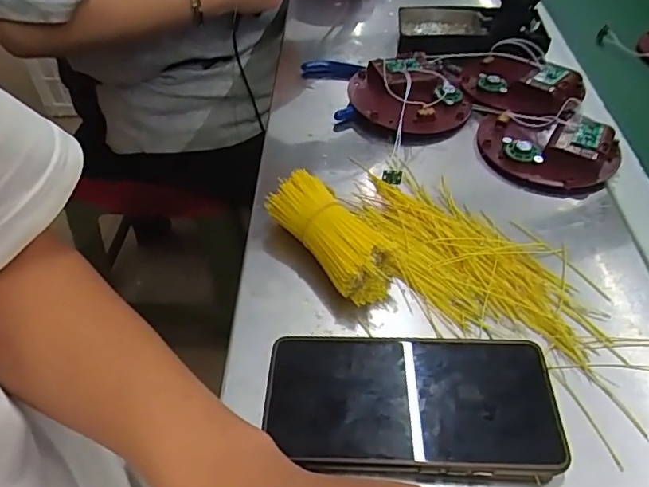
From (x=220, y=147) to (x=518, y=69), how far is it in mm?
419

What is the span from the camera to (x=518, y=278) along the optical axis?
358 millimetres

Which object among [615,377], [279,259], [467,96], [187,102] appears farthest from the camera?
[187,102]

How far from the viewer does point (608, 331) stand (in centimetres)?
33.9

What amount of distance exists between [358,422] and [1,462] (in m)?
0.180

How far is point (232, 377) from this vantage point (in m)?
0.327

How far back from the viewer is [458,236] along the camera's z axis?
1.253 ft

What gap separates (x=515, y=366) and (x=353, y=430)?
103 mm

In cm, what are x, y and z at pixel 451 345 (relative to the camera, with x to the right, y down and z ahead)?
(7.8, 6.2, 31.8)

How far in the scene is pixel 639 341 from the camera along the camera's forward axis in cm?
33.3

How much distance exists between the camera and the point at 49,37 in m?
0.516

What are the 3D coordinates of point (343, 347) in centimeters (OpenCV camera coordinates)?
(1.2, 6.4, 32.0)

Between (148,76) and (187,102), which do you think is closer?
(148,76)

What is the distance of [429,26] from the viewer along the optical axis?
23.55 inches

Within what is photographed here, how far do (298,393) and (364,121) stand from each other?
0.283 meters

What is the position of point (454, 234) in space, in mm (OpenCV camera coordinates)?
(96, -7, 384)

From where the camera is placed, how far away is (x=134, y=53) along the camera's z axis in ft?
2.073

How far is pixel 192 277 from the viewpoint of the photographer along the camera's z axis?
4.009 feet

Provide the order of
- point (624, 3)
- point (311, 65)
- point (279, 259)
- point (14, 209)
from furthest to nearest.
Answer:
1. point (624, 3)
2. point (311, 65)
3. point (279, 259)
4. point (14, 209)

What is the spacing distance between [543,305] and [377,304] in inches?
4.37

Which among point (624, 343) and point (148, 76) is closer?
point (624, 343)

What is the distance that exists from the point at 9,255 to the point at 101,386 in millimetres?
94

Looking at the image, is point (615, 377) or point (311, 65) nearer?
point (615, 377)
